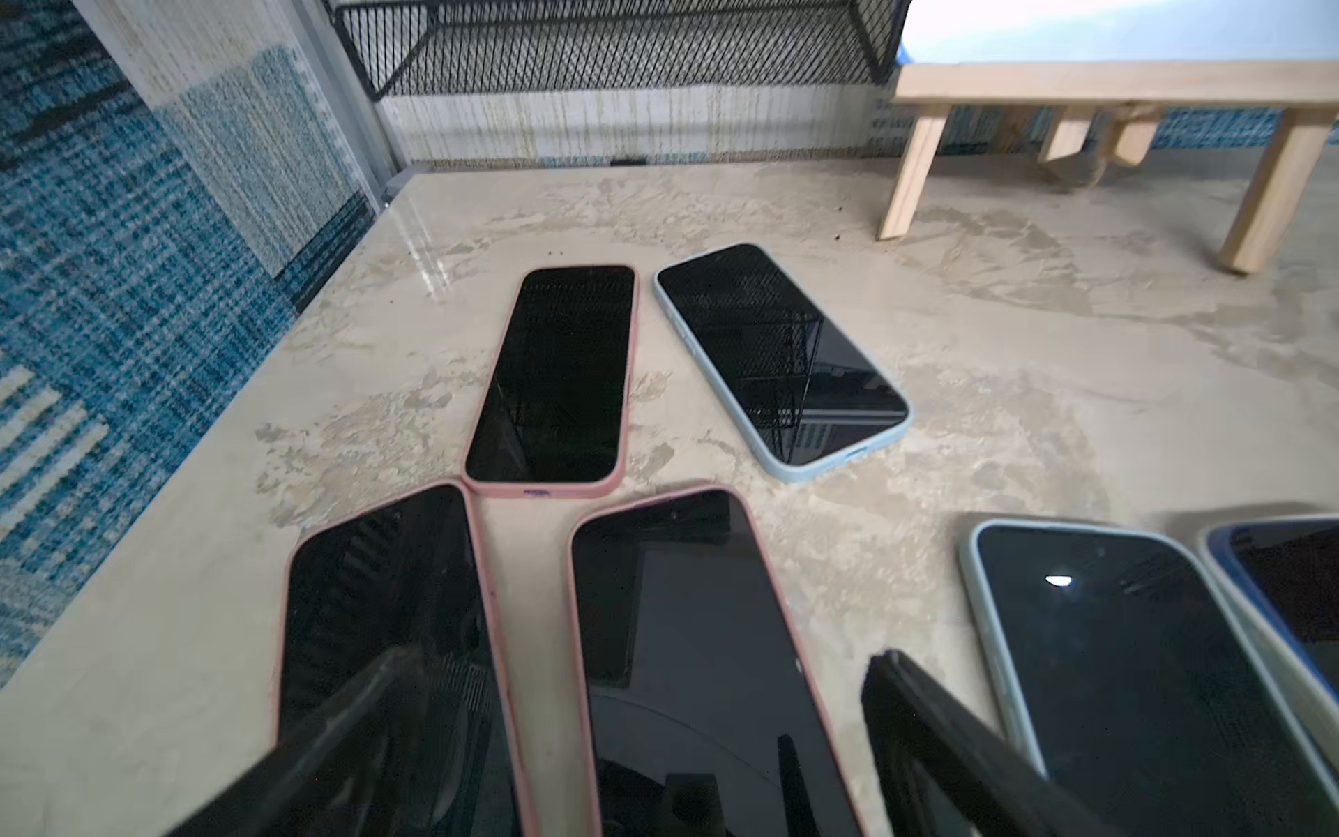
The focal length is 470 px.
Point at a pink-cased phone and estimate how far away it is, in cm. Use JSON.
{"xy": [557, 376], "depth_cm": 23.8}
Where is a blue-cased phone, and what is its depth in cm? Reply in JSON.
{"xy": [783, 362], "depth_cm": 23.2}
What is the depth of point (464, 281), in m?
0.299
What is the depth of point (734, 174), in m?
0.358
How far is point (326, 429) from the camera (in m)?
0.233
